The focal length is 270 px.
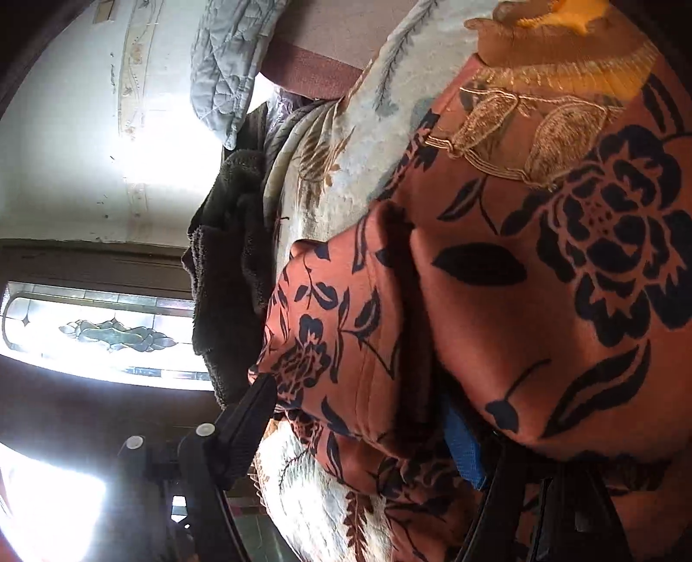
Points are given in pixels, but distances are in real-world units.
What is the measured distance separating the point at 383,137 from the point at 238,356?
426mm

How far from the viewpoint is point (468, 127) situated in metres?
0.10

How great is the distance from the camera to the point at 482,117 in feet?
0.29

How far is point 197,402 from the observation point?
0.81m

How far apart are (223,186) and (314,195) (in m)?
0.29

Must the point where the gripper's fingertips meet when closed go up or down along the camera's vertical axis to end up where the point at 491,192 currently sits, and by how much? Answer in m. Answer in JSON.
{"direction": "up", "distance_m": 0.082}

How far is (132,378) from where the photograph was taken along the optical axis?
0.71m

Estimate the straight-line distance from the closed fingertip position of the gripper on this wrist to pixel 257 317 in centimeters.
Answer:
37.6

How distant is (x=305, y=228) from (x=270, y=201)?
0.18 m

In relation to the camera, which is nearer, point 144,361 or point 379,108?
point 379,108

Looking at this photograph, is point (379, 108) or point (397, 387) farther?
point (379, 108)

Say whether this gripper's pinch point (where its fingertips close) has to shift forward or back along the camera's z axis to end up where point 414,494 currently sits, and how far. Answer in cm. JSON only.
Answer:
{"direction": "back", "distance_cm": 2.4}

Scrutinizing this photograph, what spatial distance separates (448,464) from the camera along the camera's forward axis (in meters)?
0.10

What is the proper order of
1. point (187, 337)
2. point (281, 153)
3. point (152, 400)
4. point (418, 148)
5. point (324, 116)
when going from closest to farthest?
point (418, 148) < point (324, 116) < point (281, 153) < point (152, 400) < point (187, 337)

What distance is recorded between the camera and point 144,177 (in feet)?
2.22

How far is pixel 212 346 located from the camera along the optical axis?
0.43m

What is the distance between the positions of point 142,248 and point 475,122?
4.101ft

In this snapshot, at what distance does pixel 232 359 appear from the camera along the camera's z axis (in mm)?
446

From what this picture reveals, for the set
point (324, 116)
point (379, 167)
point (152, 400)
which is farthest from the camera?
point (152, 400)

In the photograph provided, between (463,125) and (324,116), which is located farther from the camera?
(324,116)

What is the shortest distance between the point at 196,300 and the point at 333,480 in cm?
39.9

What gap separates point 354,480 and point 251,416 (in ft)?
0.27

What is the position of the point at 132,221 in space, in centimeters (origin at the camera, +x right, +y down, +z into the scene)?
(-97.5, -37.3, 84.7)

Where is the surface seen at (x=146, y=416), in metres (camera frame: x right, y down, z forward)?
(-0.749, 0.412, 0.696)

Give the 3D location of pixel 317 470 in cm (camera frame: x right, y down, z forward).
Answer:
(-2.9, 14.7, 20.1)

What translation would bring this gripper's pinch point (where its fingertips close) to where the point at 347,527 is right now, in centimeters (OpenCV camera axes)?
(-0.4, 13.4, 2.1)

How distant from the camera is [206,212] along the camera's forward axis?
46.4 centimetres
